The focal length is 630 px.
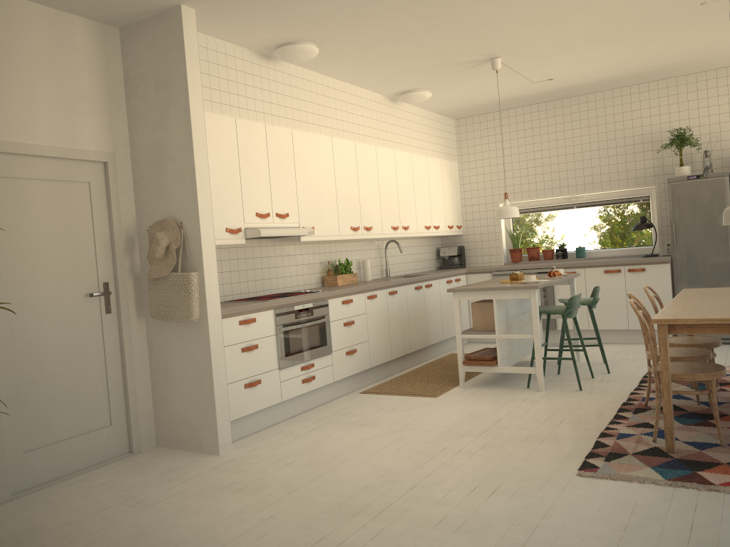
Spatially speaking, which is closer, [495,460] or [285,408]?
[495,460]

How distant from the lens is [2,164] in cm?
364

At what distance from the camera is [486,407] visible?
15.6 feet

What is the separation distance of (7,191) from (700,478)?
4.02 meters

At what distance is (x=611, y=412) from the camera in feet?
14.3

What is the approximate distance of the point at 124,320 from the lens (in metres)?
4.23

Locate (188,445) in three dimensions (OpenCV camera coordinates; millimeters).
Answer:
(-1180, 1183, 4229)

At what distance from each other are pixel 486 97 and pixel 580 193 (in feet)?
5.38

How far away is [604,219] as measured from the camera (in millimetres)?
7642

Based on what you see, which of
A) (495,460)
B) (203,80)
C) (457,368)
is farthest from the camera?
(457,368)

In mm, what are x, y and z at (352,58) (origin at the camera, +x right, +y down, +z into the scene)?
(-107, -1804, 5422)

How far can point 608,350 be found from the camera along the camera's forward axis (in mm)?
6652

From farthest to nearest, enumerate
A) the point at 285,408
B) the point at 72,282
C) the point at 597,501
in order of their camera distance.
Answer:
the point at 285,408 → the point at 72,282 → the point at 597,501

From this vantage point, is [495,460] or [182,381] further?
[182,381]

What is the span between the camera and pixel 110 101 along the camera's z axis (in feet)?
13.9

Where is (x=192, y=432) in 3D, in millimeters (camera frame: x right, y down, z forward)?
(-1151, 1092, 4211)

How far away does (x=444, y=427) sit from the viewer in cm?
430

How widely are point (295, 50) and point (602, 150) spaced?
166 inches

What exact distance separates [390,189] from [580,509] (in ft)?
14.6

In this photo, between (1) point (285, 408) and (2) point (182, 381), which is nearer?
(2) point (182, 381)

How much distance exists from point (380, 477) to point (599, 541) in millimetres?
1256

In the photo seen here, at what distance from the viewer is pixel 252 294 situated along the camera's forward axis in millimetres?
5334

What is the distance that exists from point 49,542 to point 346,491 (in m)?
1.42
